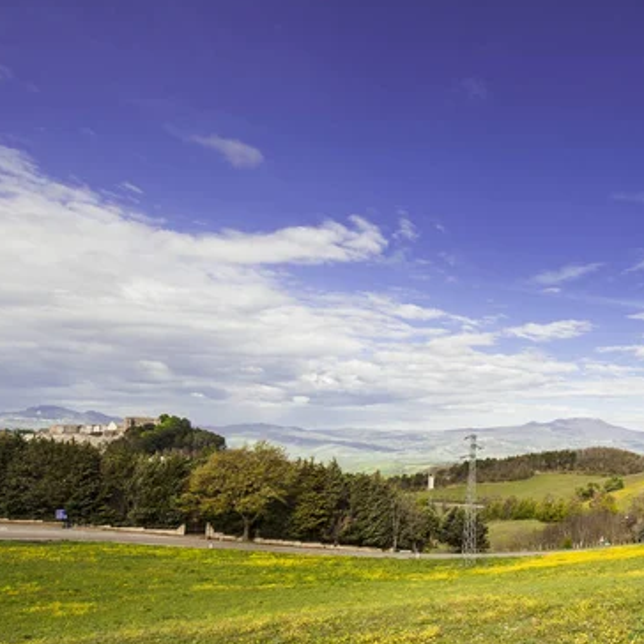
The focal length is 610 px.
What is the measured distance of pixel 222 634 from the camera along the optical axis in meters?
24.2

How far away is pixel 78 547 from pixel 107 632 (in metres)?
47.8

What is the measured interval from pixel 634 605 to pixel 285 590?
33.8 metres

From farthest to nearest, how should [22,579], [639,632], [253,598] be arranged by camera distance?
[22,579] > [253,598] > [639,632]

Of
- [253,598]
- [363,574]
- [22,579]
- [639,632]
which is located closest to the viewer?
[639,632]

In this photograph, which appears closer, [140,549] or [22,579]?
[22,579]

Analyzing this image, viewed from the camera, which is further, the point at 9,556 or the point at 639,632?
the point at 9,556

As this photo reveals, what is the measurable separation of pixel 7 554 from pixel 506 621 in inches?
2390

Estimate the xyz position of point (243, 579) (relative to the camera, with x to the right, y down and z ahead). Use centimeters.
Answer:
(-732, 2445, 5570)

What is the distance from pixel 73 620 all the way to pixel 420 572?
4187 centimetres

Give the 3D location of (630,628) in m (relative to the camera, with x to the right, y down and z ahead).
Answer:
(8.89, 8.87, 15.86)

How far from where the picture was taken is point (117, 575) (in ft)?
178

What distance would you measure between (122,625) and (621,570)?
1352 inches

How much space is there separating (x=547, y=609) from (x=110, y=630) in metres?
21.6

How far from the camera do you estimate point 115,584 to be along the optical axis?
50.0 m

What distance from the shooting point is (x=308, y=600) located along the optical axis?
132 ft

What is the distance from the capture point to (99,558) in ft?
215

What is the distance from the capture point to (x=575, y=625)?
58.8 ft

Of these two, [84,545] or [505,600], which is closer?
[505,600]

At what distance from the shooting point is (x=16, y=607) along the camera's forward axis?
3942cm

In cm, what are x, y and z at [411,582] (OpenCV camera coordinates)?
(833, 2451, 5373)

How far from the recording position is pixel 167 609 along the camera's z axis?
38336 millimetres

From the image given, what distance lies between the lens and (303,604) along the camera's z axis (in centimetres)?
3815
